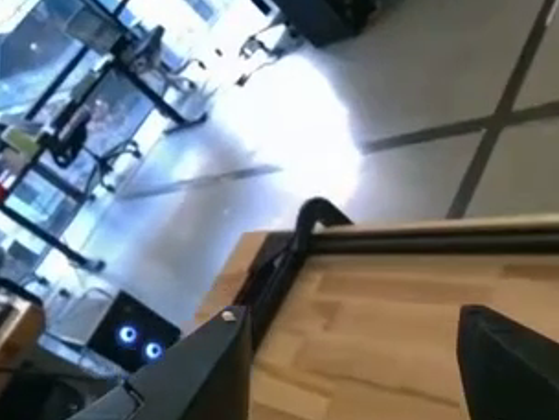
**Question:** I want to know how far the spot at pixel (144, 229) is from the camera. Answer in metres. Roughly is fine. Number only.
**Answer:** 3.85

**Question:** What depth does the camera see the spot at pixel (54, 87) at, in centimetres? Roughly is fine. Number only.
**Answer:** 436

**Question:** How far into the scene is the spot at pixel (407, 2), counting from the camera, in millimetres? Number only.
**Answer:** 3296

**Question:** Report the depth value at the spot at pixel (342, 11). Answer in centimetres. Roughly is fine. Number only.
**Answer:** 341

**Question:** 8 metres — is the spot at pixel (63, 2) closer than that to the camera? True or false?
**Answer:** true

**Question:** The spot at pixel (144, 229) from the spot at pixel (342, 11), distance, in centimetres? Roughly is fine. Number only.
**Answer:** 179

